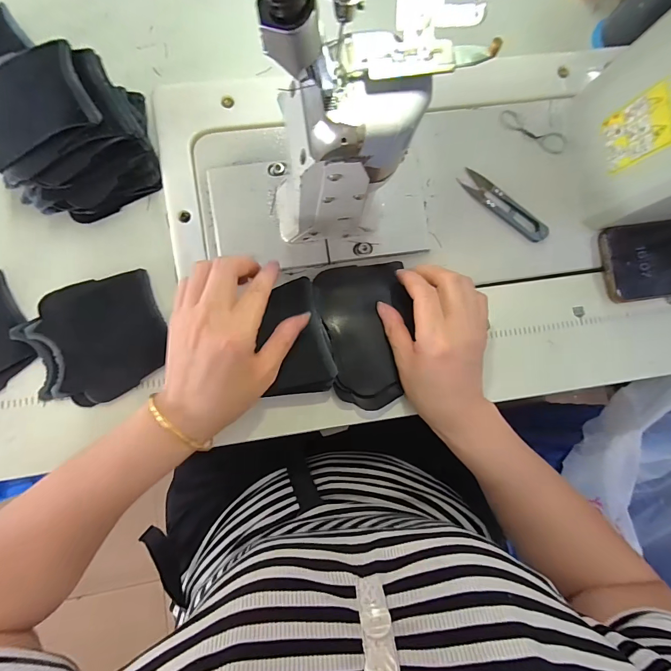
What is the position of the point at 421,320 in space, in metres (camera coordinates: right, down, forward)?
(0.067, -0.011, 0.284)

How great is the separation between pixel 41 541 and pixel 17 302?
0.210m

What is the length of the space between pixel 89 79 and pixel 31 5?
0.595ft

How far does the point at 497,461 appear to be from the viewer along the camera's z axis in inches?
11.82

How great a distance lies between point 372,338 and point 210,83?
0.291 metres

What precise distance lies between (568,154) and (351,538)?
396 mm

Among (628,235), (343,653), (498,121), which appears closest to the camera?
(343,653)

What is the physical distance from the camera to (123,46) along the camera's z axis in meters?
0.380

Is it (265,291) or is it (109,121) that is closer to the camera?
(265,291)

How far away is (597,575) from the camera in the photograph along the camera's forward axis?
29.6 cm

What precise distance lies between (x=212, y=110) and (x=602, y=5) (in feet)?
1.507

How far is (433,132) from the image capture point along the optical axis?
358mm

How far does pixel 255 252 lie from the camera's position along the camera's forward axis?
34.8 centimetres

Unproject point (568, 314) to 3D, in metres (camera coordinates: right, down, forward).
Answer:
(0.239, -0.022, 0.374)

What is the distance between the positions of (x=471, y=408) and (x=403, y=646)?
16.5 centimetres

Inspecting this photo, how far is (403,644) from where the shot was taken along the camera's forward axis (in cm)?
18.3

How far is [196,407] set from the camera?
0.845ft

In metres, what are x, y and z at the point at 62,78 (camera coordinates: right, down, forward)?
(-0.221, -0.208, 0.296)

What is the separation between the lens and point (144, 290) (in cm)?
34.0

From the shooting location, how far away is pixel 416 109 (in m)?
0.183

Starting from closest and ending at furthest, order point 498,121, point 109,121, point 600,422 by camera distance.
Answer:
point 109,121
point 498,121
point 600,422

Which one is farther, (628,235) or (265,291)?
(628,235)

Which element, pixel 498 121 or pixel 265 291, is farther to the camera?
pixel 498 121
